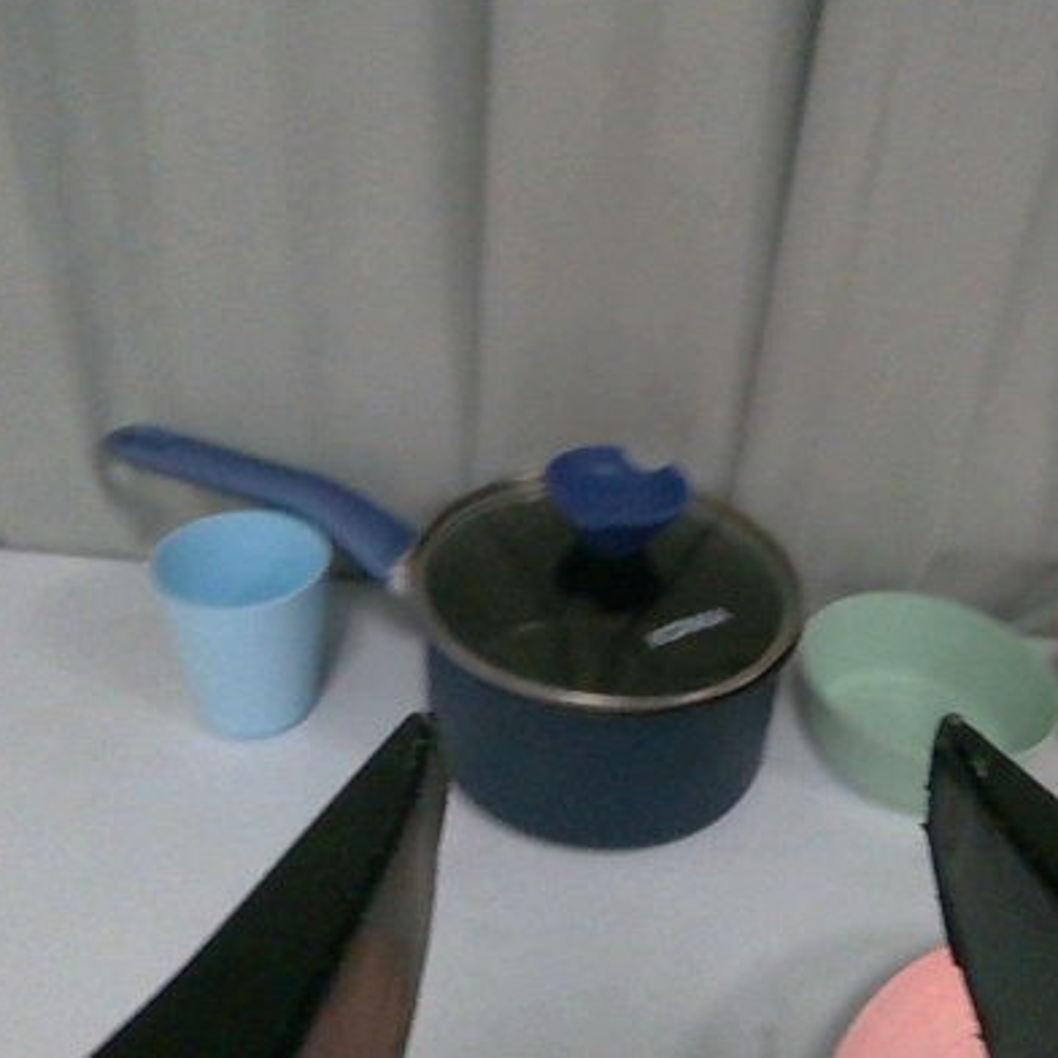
In the picture, would the dark blue saucepan be moved right or left to get to the light blue cup?
left
Hey, can you tell me if the light blue cup is narrower than 8.7 cm? (yes/no)
Yes
Which way along the image's horizontal axis does the light blue cup need to go to meet the green bowl at <894, 662>? Reply with left or right.
right
